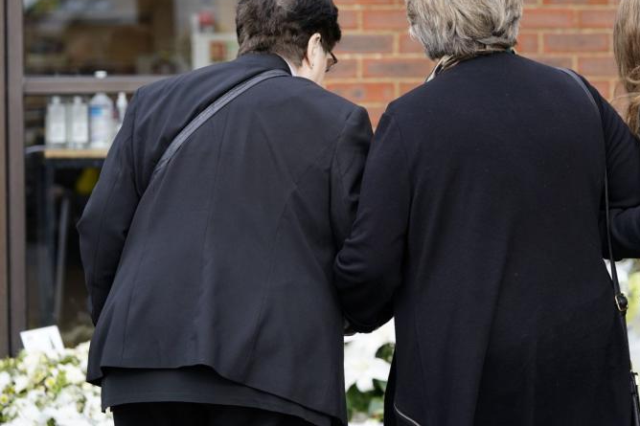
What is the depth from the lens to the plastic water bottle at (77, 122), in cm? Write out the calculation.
Edges: (78, 96), (78, 149)
Physical span parallel to the image plane ≈ 22.1 cm
Span in the image = 149 - 96 = 53 px
Focal length ≈ 2300 px
Distance = focal length · physical span / span in the image = 2300 · 22.1 / 53 = 959.1 cm
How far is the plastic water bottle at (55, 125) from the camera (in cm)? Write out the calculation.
Edges: (55, 96), (55, 148)
Physical span parallel to the image plane ≈ 21.5 cm
Span in the image = 148 - 96 = 52 px
Distance = focal length · physical span / span in the image = 2300 · 21.5 / 52 = 951.0 cm
